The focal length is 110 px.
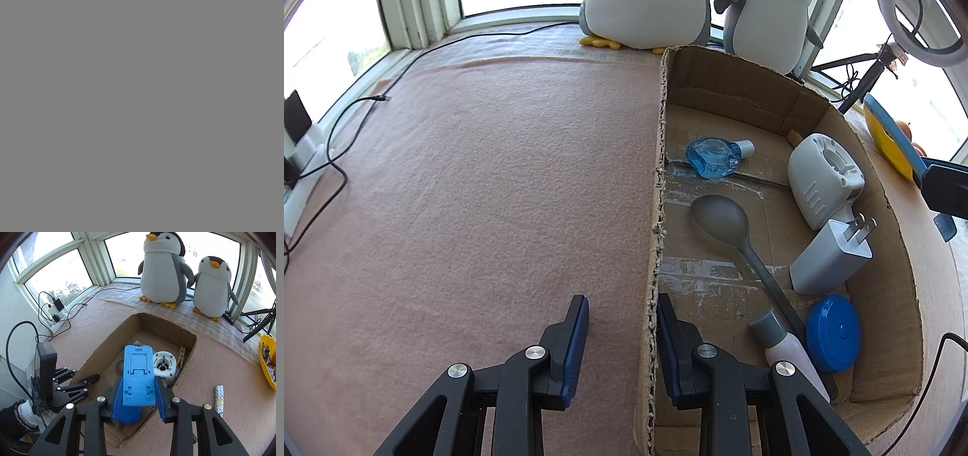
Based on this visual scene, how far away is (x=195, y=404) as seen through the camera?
185 millimetres

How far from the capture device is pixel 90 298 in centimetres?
49.4

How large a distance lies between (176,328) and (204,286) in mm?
180

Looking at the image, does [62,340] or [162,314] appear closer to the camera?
[162,314]

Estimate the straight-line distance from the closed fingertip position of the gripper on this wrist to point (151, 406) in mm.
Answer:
104

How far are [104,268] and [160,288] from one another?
0.42m

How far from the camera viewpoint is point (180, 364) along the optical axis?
22.1 centimetres

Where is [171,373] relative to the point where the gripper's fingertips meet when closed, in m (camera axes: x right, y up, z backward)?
(0.055, -0.001, -0.045)

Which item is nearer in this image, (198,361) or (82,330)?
(198,361)

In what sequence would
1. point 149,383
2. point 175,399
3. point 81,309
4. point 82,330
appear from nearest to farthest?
1. point 175,399
2. point 149,383
3. point 82,330
4. point 81,309

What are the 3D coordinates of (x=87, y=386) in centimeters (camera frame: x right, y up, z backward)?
(-10.8, -7.2, -19.6)

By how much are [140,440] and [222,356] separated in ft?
0.95

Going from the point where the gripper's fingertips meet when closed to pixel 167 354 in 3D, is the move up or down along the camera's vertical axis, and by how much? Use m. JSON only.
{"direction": "up", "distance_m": 0.032}

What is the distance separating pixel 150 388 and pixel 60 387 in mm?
177

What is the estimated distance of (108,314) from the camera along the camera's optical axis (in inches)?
14.92

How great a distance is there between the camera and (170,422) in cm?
6.3

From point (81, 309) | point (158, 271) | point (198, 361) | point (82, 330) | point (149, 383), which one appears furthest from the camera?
point (81, 309)

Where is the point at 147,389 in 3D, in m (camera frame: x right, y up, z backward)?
(0.010, -0.040, -0.110)

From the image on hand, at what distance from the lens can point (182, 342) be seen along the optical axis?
0.785 feet

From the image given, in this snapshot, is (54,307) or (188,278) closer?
(188,278)

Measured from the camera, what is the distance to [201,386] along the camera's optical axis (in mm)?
201

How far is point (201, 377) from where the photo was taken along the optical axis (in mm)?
212

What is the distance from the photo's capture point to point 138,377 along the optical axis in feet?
0.38

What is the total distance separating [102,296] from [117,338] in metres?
0.36

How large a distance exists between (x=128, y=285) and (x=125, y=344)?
1.317ft

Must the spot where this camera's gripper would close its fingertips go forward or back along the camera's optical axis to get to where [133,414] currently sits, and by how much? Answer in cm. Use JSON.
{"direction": "forward", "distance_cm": 5.1}

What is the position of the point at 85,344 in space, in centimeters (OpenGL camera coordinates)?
(-17.7, 2.4, -32.4)
